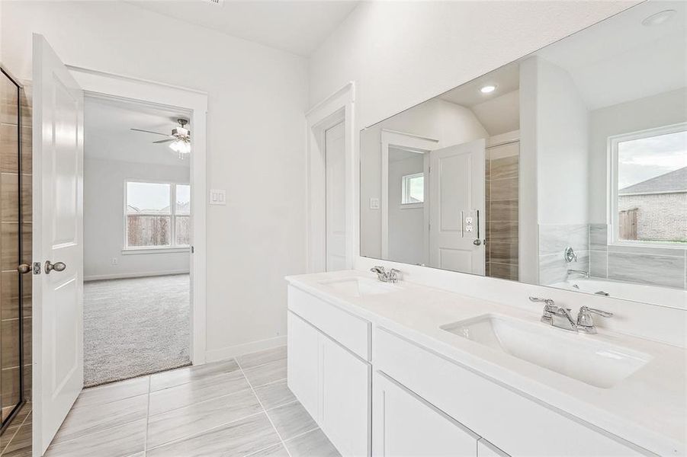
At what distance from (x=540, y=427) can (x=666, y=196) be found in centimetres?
75

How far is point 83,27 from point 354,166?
203 centimetres

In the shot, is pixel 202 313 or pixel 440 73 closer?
pixel 440 73

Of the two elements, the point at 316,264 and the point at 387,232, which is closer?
the point at 387,232

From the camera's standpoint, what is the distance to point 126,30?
2.21 meters

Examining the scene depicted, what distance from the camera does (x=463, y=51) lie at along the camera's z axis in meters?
1.46

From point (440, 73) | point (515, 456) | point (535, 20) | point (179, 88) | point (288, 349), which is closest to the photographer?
point (515, 456)

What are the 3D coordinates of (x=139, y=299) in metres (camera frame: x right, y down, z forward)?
(-3.02, 1.05, 4.57)

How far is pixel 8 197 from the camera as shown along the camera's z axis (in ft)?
5.93

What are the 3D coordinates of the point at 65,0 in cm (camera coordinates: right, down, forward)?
(-180, -148, 200)

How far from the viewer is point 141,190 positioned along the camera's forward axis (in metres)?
6.47

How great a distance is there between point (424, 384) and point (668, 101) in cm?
109

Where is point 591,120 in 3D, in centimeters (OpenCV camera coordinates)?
(83, -36, 104)

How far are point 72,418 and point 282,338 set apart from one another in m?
1.47

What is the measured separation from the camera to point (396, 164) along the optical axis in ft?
6.30

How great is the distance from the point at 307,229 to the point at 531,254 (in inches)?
82.1

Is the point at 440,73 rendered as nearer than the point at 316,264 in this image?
Yes

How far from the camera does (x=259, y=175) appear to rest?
9.02 ft

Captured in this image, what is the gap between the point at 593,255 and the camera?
1029 mm

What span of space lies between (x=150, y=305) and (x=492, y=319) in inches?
177

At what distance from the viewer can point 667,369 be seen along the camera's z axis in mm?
728

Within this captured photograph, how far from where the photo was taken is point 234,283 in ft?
8.64

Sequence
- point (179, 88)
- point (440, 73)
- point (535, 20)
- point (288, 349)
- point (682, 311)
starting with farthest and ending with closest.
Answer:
point (179, 88) > point (288, 349) > point (440, 73) > point (535, 20) > point (682, 311)
